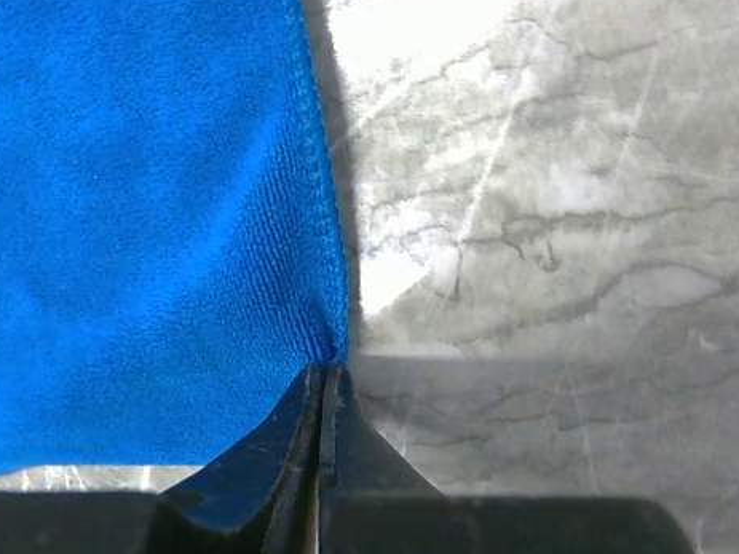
1. how far away is pixel [430, 383] from pixel [615, 451]
A) 25.8cm
B) 4.2cm
C) 7.6cm
D) 14.0cm
B
2. how far away is pixel [224, 79] from pixel [324, 147]
A) 1.4cm
B) 2.7cm
B
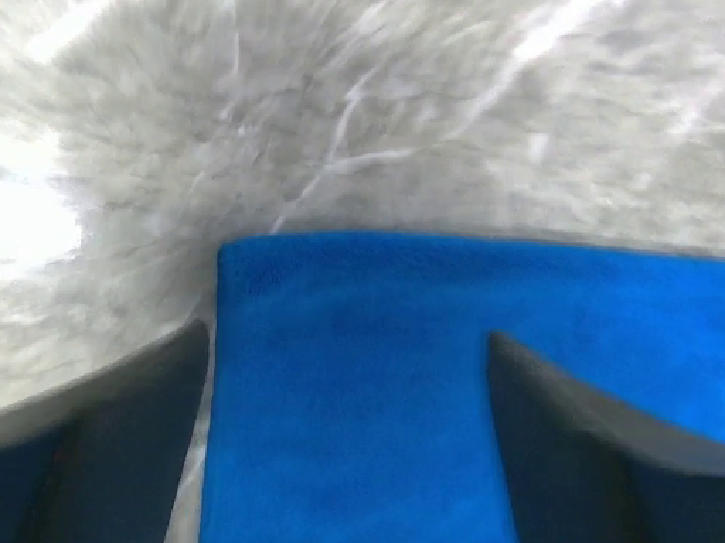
3. how far away is pixel [374, 6] from pixel [232, 12]
A) 6.0cm
B) 8.7cm
C) 4.1cm
C
4. how far away is pixel [319, 407] from pixel [184, 529]
A) 7.4cm
B) 4.0cm
A
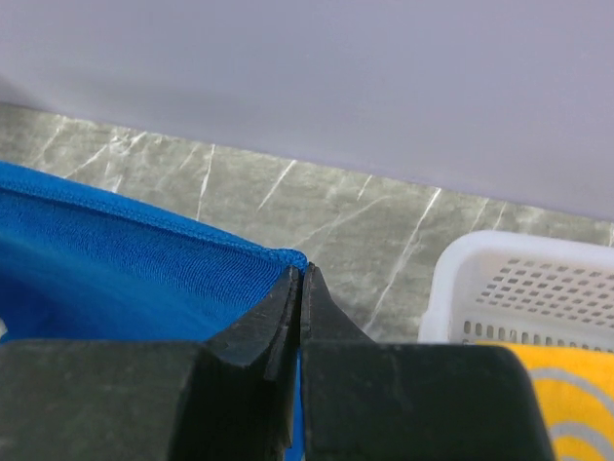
5. how far away is pixel [317, 44] from pixel [444, 236]
A) 13.0cm
B) 33.7cm
C) 20.9cm
C
6. how far away is pixel [578, 212] from pixel [346, 71]
A) 14.3cm
B) 26.0cm
C) 47.3cm
B
